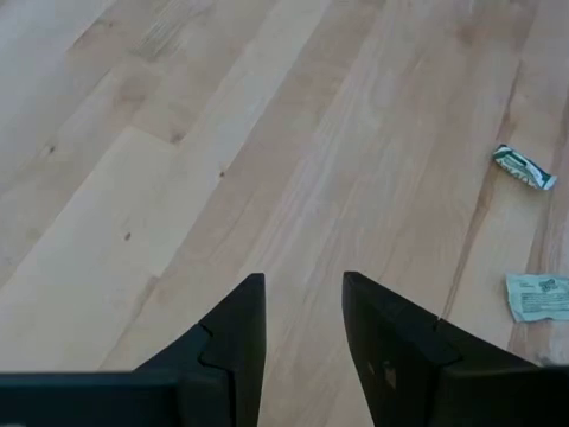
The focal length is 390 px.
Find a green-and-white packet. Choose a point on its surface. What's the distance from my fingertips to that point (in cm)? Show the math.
Where the fingertips would meet: pixel (301, 285), depth ≈ 11.0 cm
Green-and-white packet: pixel (545, 297), depth ≈ 27.1 cm
Forward = object depth − fingertip depth = 27.1 − 11.0 = 16.1 cm
Right of the fingertips ≈ 18.9 cm
Down from the fingertips ≈ 3.7 cm
Total distance = √(forward² + right² + down²) = √(16.1² + 18.9² + 3.7²) = 25.1 cm
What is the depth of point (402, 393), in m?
0.070
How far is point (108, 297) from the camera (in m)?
0.262
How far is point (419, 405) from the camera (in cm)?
6.5
